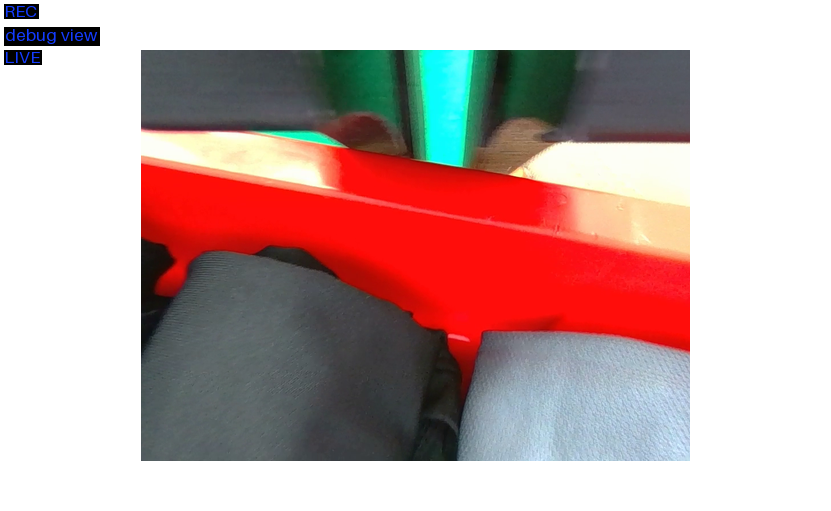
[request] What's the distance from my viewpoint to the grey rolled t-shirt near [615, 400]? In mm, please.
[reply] roughly 89mm
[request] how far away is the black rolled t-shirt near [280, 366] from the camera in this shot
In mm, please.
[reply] roughly 83mm
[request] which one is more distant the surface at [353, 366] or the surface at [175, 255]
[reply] the surface at [175, 255]
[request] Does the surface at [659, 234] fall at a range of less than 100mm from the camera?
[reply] yes
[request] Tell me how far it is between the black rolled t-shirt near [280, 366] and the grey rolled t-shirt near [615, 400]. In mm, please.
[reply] roughly 80mm
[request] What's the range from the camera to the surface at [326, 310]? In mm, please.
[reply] roughly 91mm
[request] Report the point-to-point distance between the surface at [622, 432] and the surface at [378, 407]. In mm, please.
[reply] roughly 59mm
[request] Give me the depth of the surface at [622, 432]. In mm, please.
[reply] roughly 86mm
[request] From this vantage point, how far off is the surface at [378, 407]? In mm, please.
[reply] roughly 92mm
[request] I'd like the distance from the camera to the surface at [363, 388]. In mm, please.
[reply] roughly 90mm
